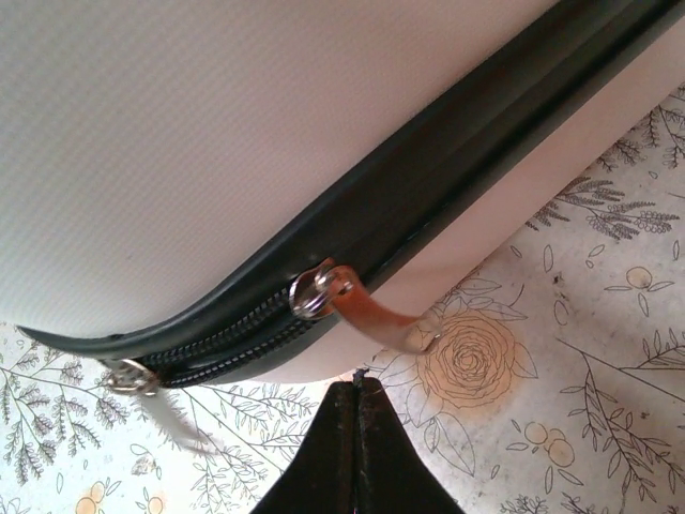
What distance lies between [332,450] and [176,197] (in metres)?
0.045

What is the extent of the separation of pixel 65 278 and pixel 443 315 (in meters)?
0.154

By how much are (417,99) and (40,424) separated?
27.7cm

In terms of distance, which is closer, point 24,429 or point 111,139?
point 111,139

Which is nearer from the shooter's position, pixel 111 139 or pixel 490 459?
pixel 111 139

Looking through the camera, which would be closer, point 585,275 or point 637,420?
point 637,420

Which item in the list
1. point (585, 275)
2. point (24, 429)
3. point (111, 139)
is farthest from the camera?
point (24, 429)

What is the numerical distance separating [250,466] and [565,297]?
0.521 feet

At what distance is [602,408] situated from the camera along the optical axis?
0.157 metres

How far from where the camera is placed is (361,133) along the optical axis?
7.3 cm

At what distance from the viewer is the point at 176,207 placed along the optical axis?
0.065 m

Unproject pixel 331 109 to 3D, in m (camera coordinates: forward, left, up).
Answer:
(0.067, 0.002, 0.024)

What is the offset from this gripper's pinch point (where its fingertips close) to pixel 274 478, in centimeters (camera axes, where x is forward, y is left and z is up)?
(9.0, 3.3, -6.5)

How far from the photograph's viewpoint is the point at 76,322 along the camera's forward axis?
7.4 centimetres

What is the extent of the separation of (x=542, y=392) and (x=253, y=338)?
0.430ft

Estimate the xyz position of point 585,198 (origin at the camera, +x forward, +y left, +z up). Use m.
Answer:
(0.187, -0.110, 0.028)

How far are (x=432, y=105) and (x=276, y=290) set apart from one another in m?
0.046

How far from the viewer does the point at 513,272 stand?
18.6 cm

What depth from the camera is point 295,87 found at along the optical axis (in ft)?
0.202

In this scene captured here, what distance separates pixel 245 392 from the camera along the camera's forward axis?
0.672ft

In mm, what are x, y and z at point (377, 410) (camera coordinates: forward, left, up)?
(74, -6, -27)

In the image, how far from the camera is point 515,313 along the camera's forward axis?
0.179 metres

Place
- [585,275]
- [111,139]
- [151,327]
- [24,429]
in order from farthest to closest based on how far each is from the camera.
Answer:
[24,429], [585,275], [151,327], [111,139]

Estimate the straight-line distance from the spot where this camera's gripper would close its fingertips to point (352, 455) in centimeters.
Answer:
3.1

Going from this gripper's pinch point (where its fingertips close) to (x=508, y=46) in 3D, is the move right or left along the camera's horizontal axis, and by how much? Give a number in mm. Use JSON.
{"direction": "right", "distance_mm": 29}

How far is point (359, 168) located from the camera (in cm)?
7.7

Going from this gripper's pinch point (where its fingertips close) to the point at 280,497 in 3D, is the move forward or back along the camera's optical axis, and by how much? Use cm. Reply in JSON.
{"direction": "back", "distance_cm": 4.5}
